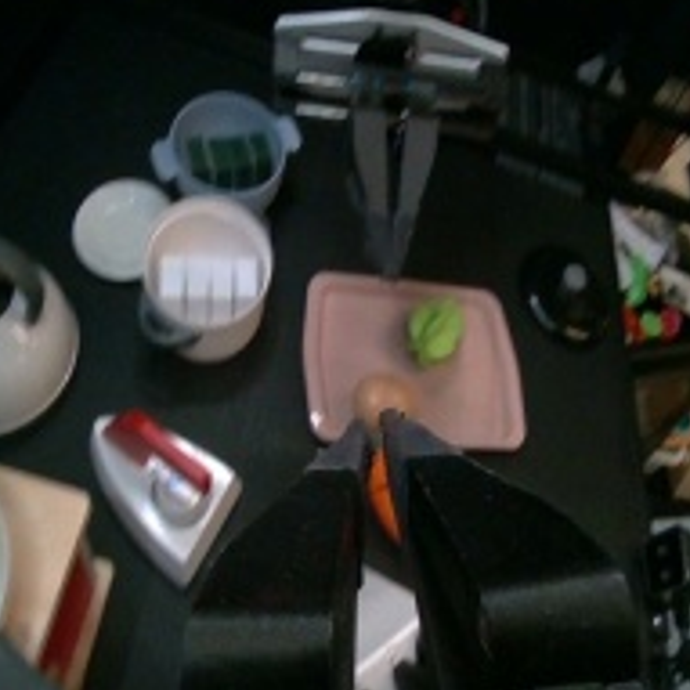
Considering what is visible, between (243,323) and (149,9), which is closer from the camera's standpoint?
(243,323)

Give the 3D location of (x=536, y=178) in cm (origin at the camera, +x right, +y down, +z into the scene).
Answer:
(22.9, -14.9, 66.8)

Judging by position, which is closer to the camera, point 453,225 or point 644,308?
point 453,225

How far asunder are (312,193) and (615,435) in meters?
0.352

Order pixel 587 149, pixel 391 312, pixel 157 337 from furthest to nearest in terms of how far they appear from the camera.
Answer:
pixel 587 149 > pixel 391 312 > pixel 157 337

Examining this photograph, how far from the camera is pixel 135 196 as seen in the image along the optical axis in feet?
1.758

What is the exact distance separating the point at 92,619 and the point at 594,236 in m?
0.577

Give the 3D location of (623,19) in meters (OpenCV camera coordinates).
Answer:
(0.359, -0.315, 0.715)

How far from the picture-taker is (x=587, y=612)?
70mm

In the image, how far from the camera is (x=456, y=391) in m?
0.520

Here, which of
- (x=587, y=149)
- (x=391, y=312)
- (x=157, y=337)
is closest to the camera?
(x=157, y=337)

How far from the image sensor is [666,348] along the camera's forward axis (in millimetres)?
744

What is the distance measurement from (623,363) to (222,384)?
40.2 cm

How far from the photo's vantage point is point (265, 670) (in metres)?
0.070

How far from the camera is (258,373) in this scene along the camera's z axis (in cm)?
49.3

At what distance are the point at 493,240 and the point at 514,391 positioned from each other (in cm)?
14.7

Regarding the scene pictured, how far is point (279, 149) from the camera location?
21.56 inches

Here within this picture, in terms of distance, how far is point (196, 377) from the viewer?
480 millimetres

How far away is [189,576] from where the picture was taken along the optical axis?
16.00 inches

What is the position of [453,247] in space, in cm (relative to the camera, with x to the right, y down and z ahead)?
(11.5, -7.7, 59.7)

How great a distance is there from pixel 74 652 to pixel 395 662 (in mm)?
215

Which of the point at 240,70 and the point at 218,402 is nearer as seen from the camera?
the point at 218,402

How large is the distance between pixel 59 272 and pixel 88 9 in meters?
0.284
